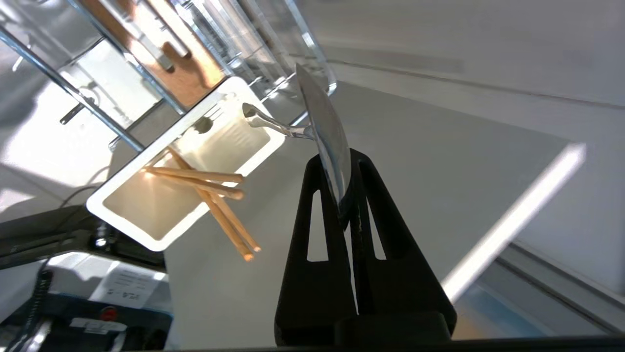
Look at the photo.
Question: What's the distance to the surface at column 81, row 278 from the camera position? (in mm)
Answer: 614

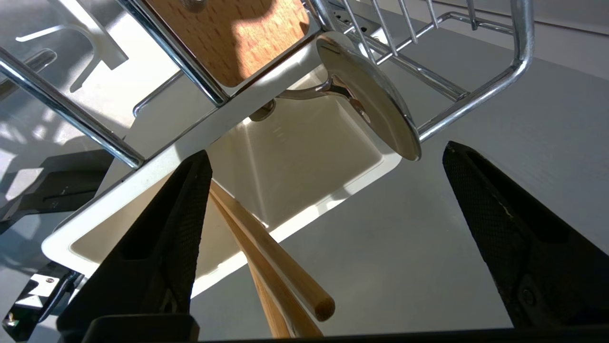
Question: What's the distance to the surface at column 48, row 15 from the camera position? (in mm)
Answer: 562

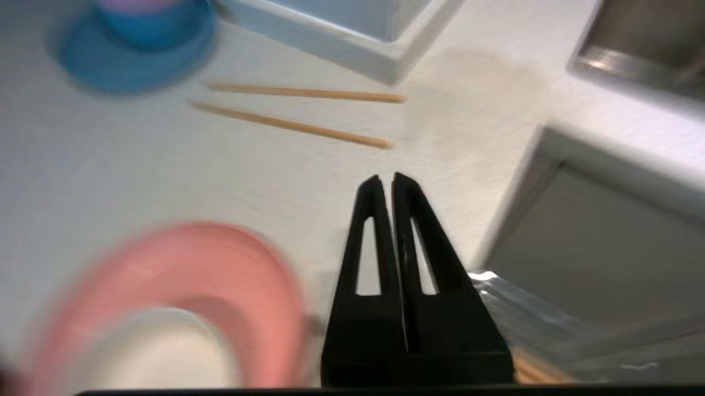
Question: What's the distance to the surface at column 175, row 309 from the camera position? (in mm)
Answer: 280

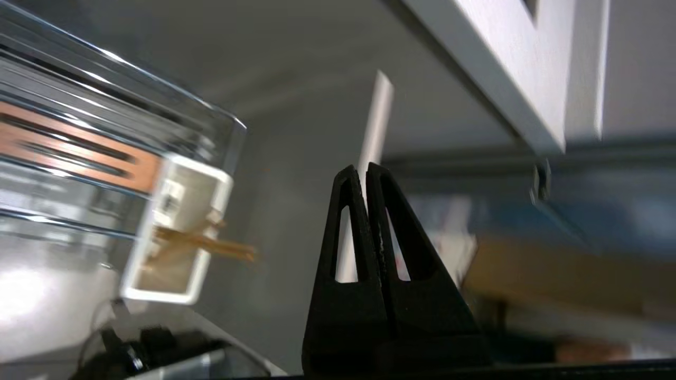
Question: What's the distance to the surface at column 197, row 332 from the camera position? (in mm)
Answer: 899

